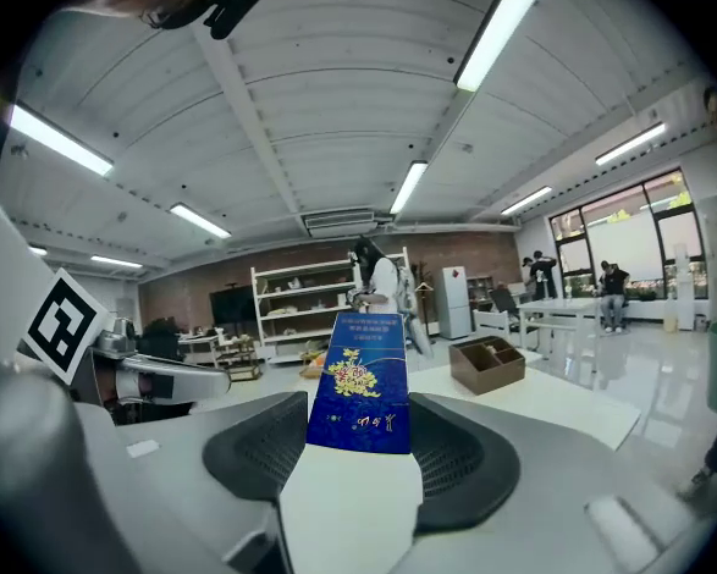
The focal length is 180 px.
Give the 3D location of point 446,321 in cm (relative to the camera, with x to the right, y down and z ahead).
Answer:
(181.0, 69.7, 354.6)

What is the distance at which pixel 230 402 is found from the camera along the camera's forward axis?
6.024 feet

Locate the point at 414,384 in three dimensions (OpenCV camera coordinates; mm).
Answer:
(192, 327, 564)

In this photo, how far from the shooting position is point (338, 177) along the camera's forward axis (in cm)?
247.2

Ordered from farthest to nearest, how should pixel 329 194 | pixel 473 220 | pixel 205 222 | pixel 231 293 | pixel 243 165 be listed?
1. pixel 473 220
2. pixel 231 293
3. pixel 329 194
4. pixel 205 222
5. pixel 243 165

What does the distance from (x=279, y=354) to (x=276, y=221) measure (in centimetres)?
274.6

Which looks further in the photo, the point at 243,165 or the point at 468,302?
the point at 468,302

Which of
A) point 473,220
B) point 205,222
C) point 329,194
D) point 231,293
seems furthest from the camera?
point 473,220

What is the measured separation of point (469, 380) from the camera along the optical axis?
0.45m

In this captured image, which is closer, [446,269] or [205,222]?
[205,222]

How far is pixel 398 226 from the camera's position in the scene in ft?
12.37

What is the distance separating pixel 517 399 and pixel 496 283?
4.88m

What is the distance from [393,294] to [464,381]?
1.00 metres

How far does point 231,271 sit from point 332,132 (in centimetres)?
363.0

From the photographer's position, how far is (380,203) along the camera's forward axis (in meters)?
3.36

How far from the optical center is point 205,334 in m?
3.37

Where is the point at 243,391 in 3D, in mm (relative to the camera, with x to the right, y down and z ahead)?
(-1676, 1488, 2184)

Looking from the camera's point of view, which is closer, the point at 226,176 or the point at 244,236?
the point at 226,176

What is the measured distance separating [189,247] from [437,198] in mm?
5392

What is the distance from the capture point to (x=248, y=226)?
3053mm

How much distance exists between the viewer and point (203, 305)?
3666 mm

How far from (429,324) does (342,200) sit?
10.242 feet

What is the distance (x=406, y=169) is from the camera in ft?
7.95
